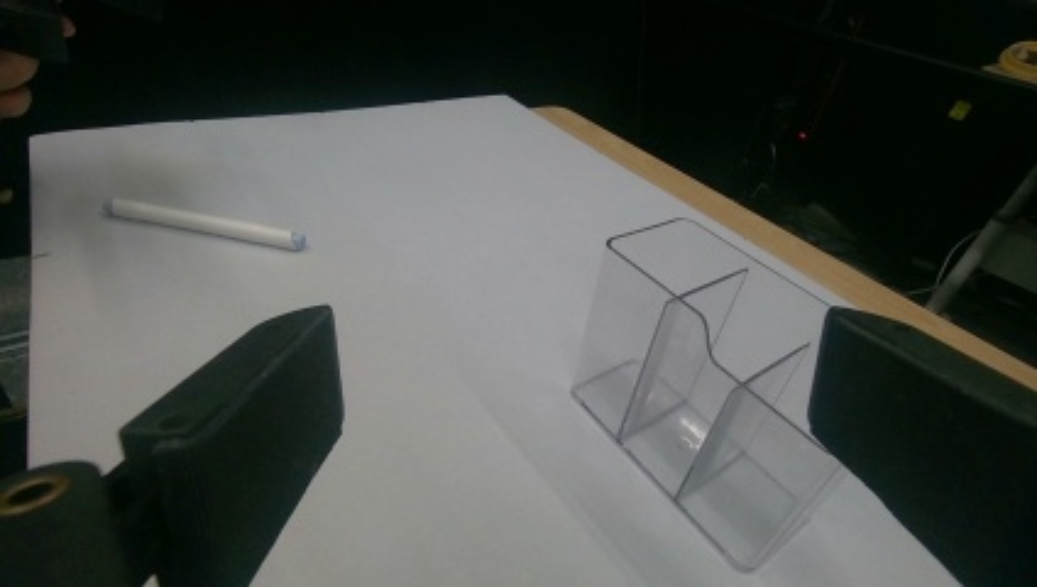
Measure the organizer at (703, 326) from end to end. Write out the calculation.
Physical span ≈ 12.5 cm
Opposite edges: (607, 253), (830, 486)
Apparent span = √((830 - 607)² + (486 - 253)²) = 323 px
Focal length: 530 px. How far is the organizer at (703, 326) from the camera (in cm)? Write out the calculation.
Distance from the camera = focal length · physical span / apparent span = 530 · 12.5 / 323 = 20.5 cm
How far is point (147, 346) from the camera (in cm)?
29.1
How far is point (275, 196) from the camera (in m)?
0.433
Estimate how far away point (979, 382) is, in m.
0.068
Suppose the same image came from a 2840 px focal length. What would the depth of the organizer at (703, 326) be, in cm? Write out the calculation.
Distance from the camera = focal length · physical span / apparent span = 2840 · 12.5 / 323 = 109.9 cm
